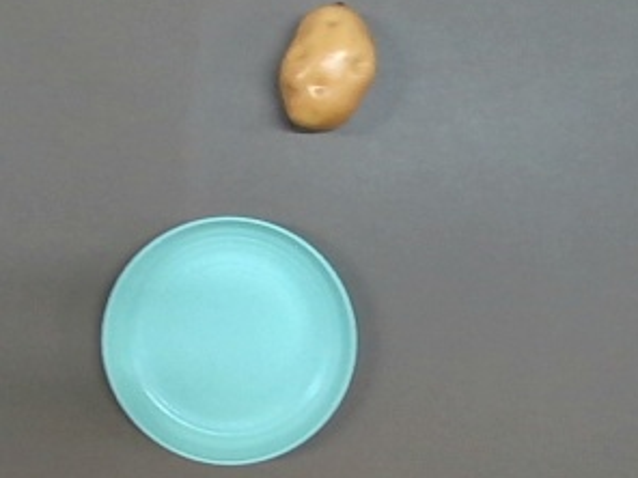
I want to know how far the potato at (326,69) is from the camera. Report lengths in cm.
60.6 cm.
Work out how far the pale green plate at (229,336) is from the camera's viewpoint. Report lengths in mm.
660 mm.
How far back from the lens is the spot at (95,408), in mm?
667 mm.
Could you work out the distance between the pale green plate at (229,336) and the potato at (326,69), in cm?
22.1 cm.
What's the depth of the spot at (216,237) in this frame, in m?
0.649 m.
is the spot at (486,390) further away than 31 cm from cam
Yep.
